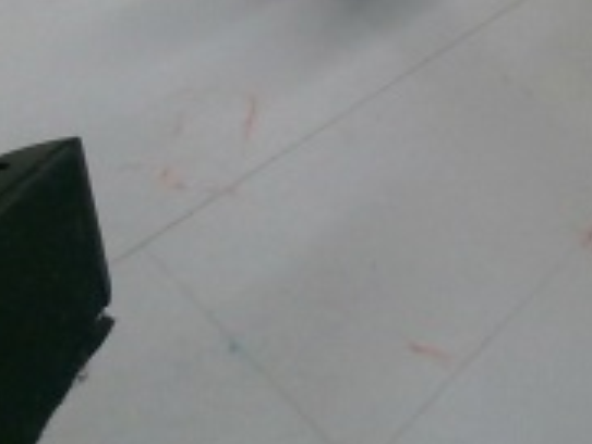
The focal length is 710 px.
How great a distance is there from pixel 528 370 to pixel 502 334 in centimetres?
1.4

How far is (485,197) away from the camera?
241 mm

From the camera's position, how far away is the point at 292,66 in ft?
0.863

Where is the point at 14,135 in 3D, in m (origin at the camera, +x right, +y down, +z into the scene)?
(-0.085, -0.027, 0.234)

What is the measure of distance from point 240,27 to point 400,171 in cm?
8.3

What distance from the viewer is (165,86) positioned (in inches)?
9.89

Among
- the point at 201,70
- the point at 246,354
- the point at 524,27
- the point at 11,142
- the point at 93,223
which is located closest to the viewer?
the point at 93,223

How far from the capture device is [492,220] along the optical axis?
236 mm

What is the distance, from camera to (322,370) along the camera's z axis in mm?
202

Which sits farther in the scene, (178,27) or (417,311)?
(178,27)

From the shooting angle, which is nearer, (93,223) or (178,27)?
(93,223)

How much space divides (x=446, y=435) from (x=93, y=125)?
14.6cm

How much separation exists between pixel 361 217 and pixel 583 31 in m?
0.147

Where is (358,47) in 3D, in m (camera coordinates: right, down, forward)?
(0.025, -0.067, 0.272)

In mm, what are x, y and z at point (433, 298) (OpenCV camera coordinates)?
(43, 24, 218)

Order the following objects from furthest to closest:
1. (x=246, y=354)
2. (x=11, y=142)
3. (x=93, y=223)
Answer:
(x=11, y=142)
(x=246, y=354)
(x=93, y=223)

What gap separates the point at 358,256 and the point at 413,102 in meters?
0.071

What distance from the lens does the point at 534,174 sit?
24.9 centimetres

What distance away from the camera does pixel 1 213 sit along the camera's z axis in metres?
0.075

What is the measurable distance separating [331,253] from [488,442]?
74mm

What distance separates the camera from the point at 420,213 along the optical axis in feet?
0.769

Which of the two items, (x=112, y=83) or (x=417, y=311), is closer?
(x=417, y=311)

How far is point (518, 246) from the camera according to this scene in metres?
0.232
